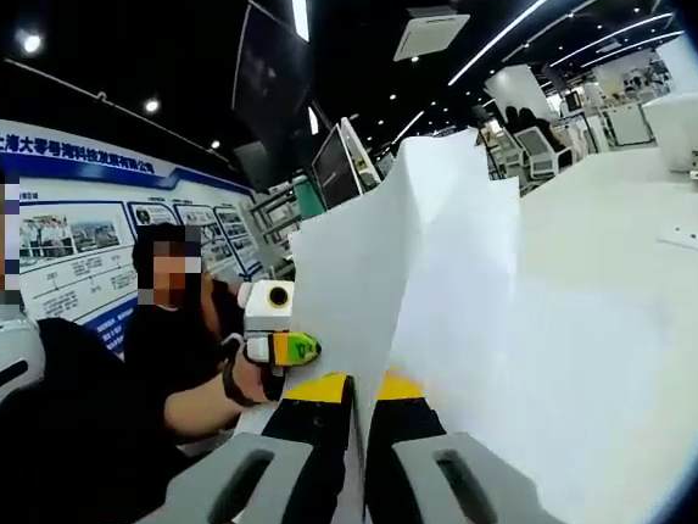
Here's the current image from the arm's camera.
Question: What's the range from the camera to pixel [250, 232]? Round it.
Answer: about 4.3 meters

Question: Estimate the distance from the camera to pixel [495, 99]. Round it.
Answer: about 4.0 meters

Question: Next: depth of pixel [247, 165] minus depth of pixel [327, 385]. Round it.
Answer: about 1.3 meters

Question: What is the distance between the camera and pixel [212, 154]? Round it.
Answer: about 3.7 meters

Question: Is pixel [193, 177] or pixel [553, 205] the nearer one?
Answer: pixel [553, 205]

Question: What is the distance between pixel [212, 154] and pixel [553, 205], measured point to point? Round it.
Answer: about 4.6 meters

Question: What distance separates pixel [327, 385] from pixel [495, 99]? Round it.
Answer: about 6.2 meters

